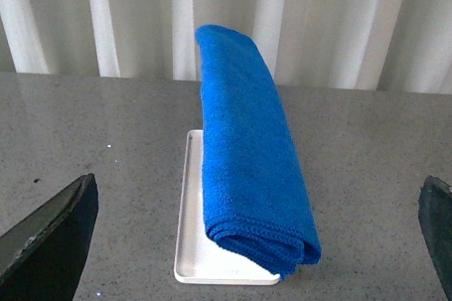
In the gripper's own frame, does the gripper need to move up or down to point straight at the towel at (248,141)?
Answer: In the tool frame, the vertical direction toward the towel at (248,141) is down.
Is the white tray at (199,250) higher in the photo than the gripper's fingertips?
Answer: No.
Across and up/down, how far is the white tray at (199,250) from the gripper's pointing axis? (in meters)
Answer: You'd move 0.029 m to the left and 0.265 m down.
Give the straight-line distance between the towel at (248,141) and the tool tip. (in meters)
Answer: That's about 0.268 m.
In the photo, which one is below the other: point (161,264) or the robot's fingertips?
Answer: In the photo, point (161,264) is below the robot's fingertips.
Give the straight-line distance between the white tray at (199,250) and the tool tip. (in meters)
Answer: That's about 0.337 m.
